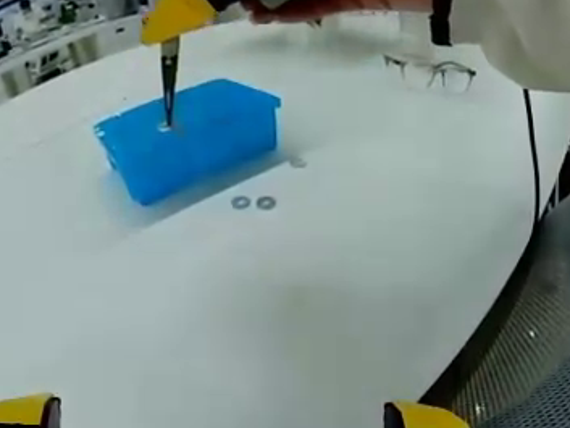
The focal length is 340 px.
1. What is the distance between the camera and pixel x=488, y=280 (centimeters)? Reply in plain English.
The distance between the lens and pixel x=488, y=280 is 21.5 cm.
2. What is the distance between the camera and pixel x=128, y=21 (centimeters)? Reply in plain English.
The distance between the lens and pixel x=128, y=21 is 213.3 cm.
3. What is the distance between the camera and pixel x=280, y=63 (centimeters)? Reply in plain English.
The distance between the lens and pixel x=280, y=63 is 60.4 cm.
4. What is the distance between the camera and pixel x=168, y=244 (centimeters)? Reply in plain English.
The distance between the lens and pixel x=168, y=244 is 24.9 cm.
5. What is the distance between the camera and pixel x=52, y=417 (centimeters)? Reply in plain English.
The distance between the lens and pixel x=52, y=417 is 7.3 cm.
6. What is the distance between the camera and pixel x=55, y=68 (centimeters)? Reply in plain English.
The distance between the lens and pixel x=55, y=68 is 320.4 cm.
